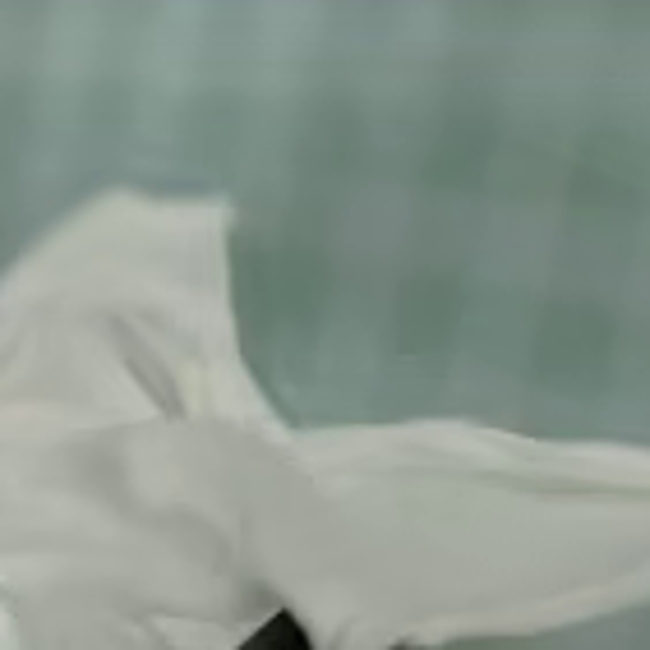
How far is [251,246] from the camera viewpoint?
0.568m

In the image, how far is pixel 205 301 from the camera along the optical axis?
0.572 metres

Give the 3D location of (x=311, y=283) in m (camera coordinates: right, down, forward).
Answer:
(-0.007, -0.021, 0.550)

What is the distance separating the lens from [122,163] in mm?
609

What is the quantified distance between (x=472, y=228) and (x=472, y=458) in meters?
0.111

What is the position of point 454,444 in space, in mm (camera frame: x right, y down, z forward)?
(63, 58, 511)

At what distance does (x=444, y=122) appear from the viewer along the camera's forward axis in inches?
20.70

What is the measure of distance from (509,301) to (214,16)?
230 mm

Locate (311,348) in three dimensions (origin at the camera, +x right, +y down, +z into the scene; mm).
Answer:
(-7, 12, 548)

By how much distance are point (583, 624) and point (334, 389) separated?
6.62 inches

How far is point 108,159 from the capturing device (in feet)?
2.012

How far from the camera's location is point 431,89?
53.0 centimetres

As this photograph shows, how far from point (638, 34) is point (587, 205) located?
7.8cm

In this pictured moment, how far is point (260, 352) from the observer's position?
0.559m

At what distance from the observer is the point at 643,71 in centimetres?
48.5

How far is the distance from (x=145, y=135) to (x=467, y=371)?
232 mm

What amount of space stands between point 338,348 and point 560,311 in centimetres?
11.4

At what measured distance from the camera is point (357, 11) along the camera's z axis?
550mm
